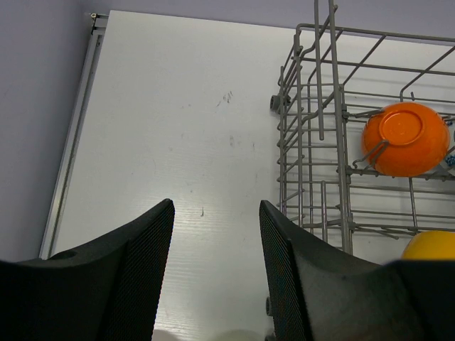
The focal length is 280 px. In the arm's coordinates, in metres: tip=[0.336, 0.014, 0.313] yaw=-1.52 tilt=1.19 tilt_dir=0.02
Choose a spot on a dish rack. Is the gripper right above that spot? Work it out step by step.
Dish rack: at (321, 200)
Where the gripper would land: (208, 241)
Offset right in the image ≈ 0.180 m
Offset up in the image ≈ 0.066 m
Image right, in the arm's axes = (cos(yaw), sin(yaw)) = (cos(-1.52), sin(-1.52)) = (0.051, -0.999)
Image up, in the arm's axes = (-sin(yaw), cos(yaw)) = (0.999, 0.051)
Move = offset right × image right + offset up × image up = 0.180 × (0.051, -0.999) + 0.066 × (0.999, 0.051) = (0.075, -0.176) m
New position = tip + move = (0.336, 0.014) + (0.075, -0.176) = (0.411, -0.162) m
Length of the move = √(0.075² + (-0.176)²) = 0.191 m
Lined up (within 0.02 m)? 0.191 ≥ 0.02, so no
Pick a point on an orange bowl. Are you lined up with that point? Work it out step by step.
Orange bowl: at (414, 129)
Where the gripper would land: (208, 241)
Offset right in the image ≈ 0.276 m
Offset up in the image ≈ 0.144 m
Image right, in the arm's axes = (cos(yaw), sin(yaw)) = (cos(-1.52), sin(-1.52)) = (0.051, -0.999)
Image up, in the arm's axes = (-sin(yaw), cos(yaw)) = (0.999, 0.051)
Move = offset right × image right + offset up × image up = 0.276 × (0.051, -0.999) + 0.144 × (0.999, 0.051) = (0.158, -0.268) m
New position = tip + move = (0.336, 0.014) + (0.158, -0.268) = (0.494, -0.254) m
Length of the move = √(0.158² + (-0.268)²) = 0.311 m
Lined up (within 0.02 m)? 0.311 ≥ 0.02, so no
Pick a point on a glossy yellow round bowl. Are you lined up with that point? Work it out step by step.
Glossy yellow round bowl: at (431, 245)
Where the gripper would land: (208, 241)
Offset right in the image ≈ 0.229 m
Offset up in the image ≈ -0.013 m
Image right, in the arm's axes = (cos(yaw), sin(yaw)) = (cos(-1.52), sin(-1.52)) = (0.051, -0.999)
Image up, in the arm's axes = (-sin(yaw), cos(yaw)) = (0.999, 0.051)
Move = offset right × image right + offset up × image up = 0.229 × (0.051, -0.999) + (-0.013) × (0.999, 0.051) = (-0.001, -0.229) m
New position = tip + move = (0.336, 0.014) + (-0.001, -0.229) = (0.335, -0.215) m
Length of the move = √((-0.001)² + (-0.229)²) = 0.229 m
Lined up (within 0.02 m)? 0.229 ≥ 0.02, so no
